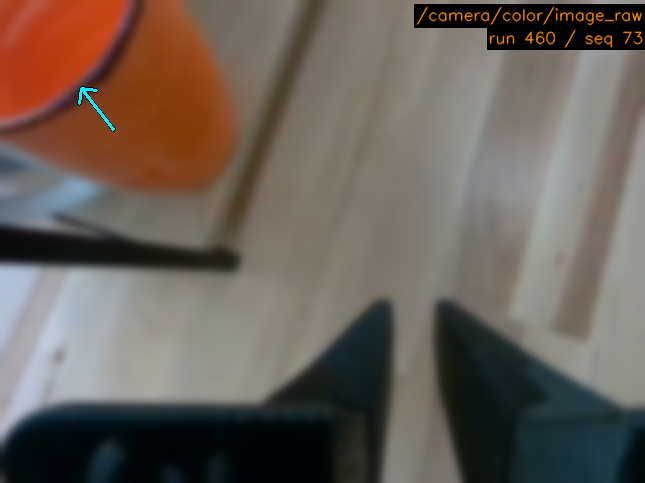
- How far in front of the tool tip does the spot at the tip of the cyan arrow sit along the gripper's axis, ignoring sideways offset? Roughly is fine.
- 3 cm
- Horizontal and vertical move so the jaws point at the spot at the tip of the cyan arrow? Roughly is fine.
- Left by 9 cm, up by 6 cm
